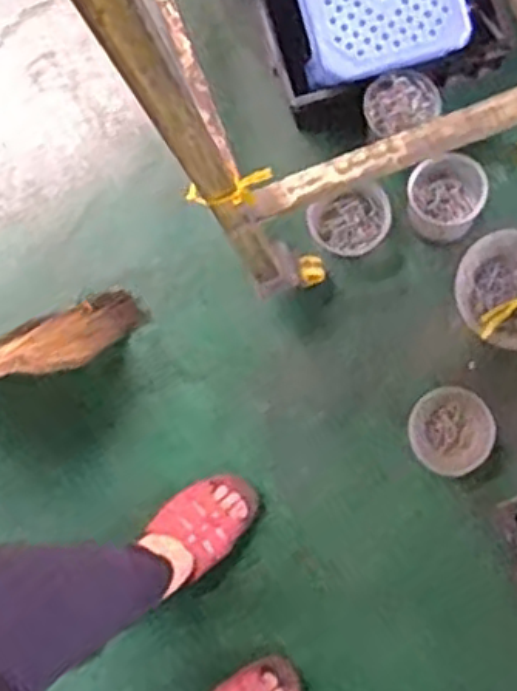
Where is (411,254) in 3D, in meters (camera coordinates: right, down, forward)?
(0.226, -0.134, 1.328)

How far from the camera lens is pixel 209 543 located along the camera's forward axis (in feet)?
4.280

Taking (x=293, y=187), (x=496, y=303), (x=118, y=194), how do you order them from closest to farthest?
(x=293, y=187), (x=496, y=303), (x=118, y=194)

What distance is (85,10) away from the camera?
448 millimetres

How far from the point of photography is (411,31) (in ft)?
3.901

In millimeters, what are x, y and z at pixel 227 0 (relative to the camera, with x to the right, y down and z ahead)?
(-50, -534, 1371)

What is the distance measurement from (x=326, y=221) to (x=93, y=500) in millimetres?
520

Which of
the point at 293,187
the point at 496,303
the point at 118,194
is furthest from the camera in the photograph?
the point at 118,194

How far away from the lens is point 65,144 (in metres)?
1.428

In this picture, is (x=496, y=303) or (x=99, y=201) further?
(x=99, y=201)

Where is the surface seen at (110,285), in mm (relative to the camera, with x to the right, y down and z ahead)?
(-217, -92, 1371)

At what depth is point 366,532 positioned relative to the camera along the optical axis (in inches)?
51.51

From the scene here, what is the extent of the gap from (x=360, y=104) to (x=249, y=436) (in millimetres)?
504

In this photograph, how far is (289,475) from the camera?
52.56 inches

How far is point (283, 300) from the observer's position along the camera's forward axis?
1.378 m

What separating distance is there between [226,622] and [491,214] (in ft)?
2.296

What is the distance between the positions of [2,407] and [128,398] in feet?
0.595

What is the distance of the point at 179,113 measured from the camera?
2.027ft

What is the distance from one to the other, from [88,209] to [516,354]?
67.4 cm

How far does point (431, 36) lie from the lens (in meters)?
1.188

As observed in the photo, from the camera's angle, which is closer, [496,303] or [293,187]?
[293,187]

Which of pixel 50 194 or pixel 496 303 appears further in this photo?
pixel 50 194

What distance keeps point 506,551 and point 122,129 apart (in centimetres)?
83.7
